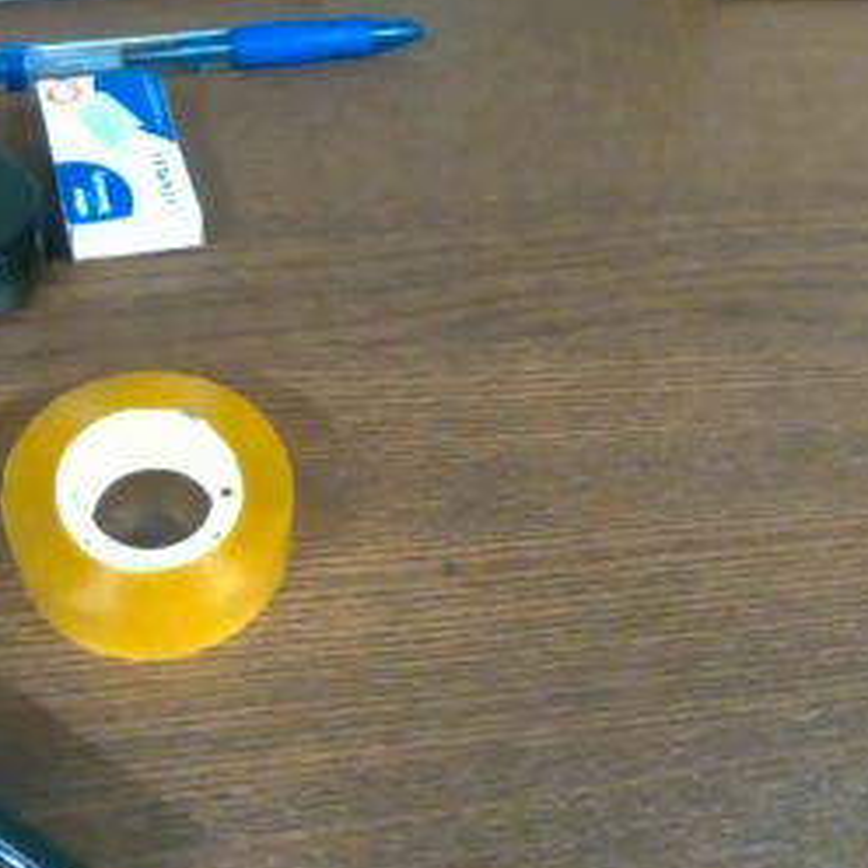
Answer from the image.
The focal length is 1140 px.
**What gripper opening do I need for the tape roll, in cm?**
approx. 5.2 cm

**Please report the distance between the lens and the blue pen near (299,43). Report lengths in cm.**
approx. 32.1 cm

